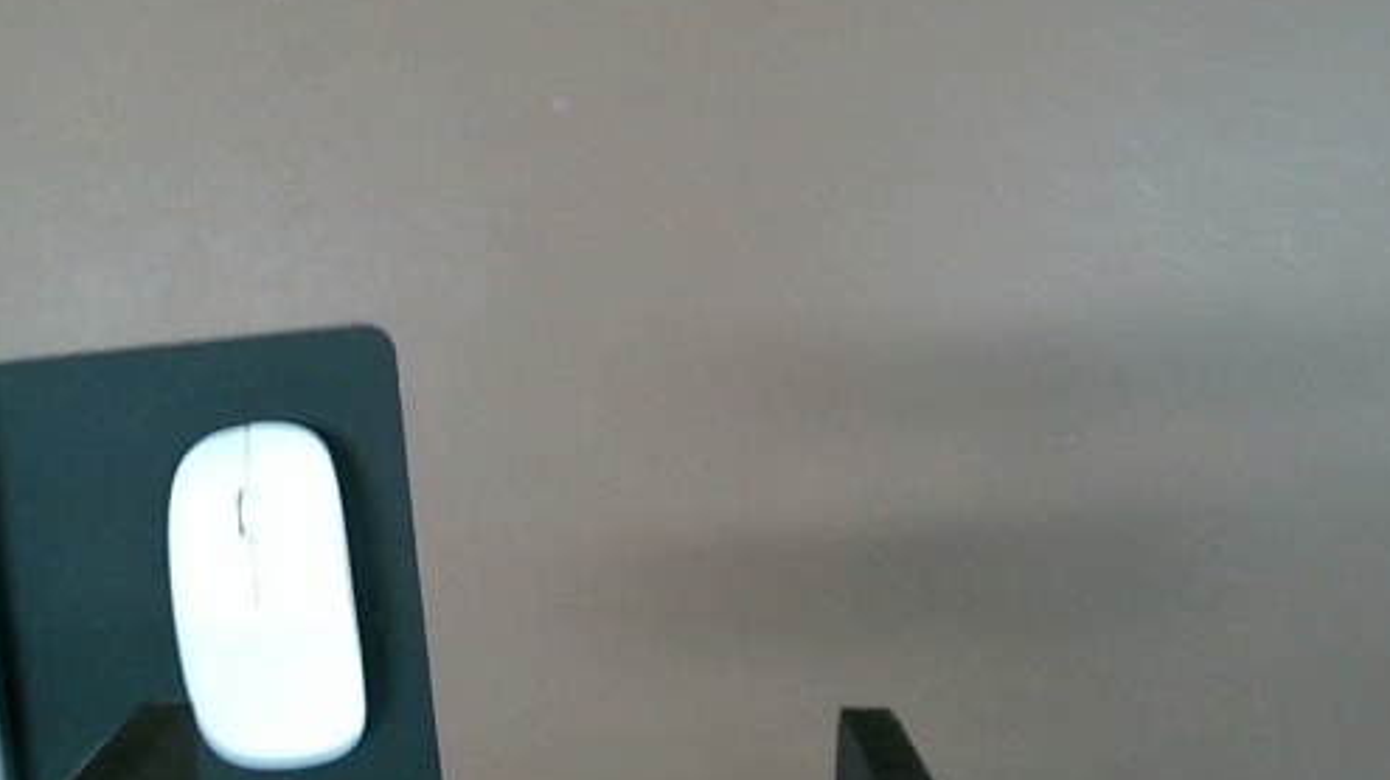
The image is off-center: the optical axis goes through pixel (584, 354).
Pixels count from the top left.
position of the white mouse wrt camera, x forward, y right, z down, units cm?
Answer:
(35.6, -10.7, 6.6)
